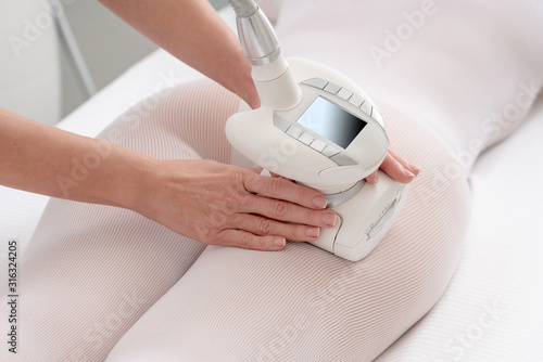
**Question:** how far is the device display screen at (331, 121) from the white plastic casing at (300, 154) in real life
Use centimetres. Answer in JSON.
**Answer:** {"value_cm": 4.2}

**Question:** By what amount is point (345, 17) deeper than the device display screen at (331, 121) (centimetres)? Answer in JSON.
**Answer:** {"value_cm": 32.2}

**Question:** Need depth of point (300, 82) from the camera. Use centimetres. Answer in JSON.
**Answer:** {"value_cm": 87.7}

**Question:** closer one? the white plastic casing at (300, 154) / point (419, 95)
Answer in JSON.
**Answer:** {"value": "white plastic casing at (300, 154)"}

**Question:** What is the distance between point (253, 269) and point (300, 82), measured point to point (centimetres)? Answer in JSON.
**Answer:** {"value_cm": 17.7}

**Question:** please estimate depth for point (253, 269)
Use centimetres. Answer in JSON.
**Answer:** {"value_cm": 89.9}

